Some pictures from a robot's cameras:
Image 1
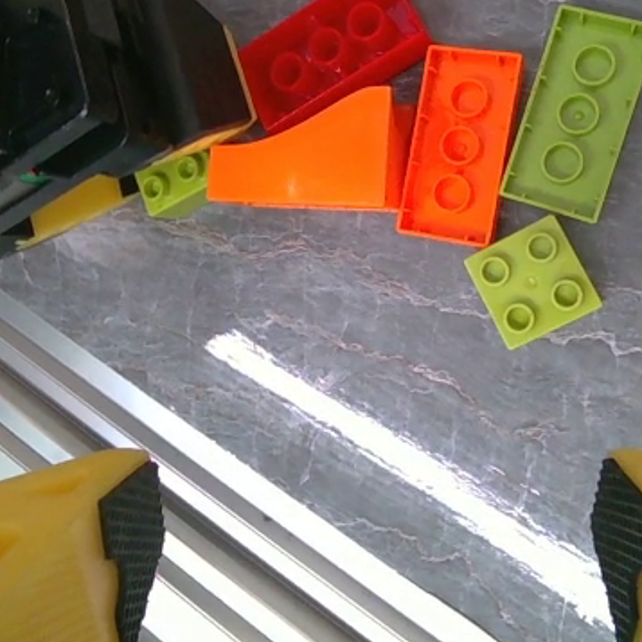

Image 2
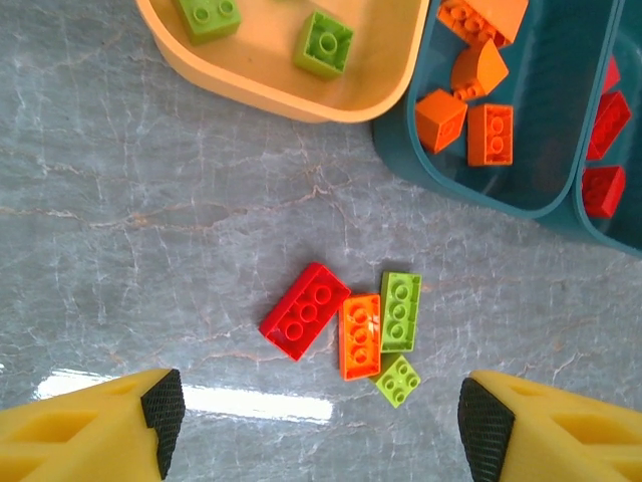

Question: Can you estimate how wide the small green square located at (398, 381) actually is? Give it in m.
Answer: around 0.032 metres

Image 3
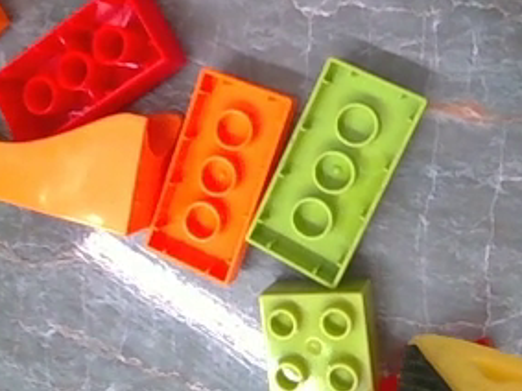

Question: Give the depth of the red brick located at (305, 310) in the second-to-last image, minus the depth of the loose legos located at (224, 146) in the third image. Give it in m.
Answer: 0.050 metres

